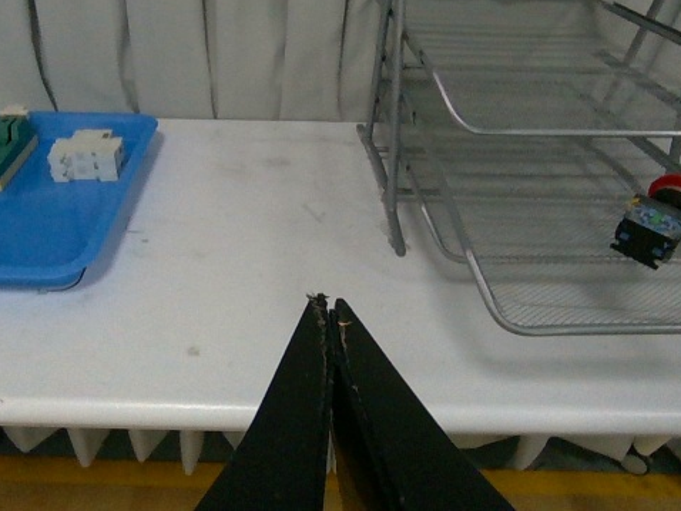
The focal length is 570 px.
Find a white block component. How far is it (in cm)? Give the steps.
Pixel: (91, 154)
Edges: (47, 156), (121, 154)
Size in pixels = sqrt((121 - 47)^2 + (156 - 154)^2) = 74 px
True size: about 8.4 cm
Distance from the camera = focal length * true size / size in pixels = 570 * 8.4 / 74 = 64.7 cm
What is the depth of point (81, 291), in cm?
48.3
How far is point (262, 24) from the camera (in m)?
0.683
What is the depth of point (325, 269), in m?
0.514
